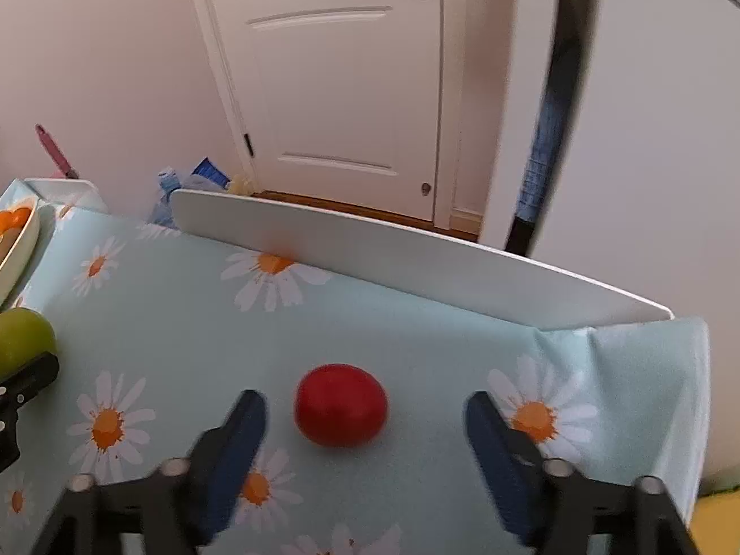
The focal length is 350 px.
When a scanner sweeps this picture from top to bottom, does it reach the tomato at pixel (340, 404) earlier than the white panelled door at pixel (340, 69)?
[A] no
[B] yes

[A]

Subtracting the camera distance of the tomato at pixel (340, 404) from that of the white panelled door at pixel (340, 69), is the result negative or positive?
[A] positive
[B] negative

[A]

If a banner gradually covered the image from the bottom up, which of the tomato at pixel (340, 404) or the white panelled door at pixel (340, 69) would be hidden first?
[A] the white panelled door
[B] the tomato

[B]

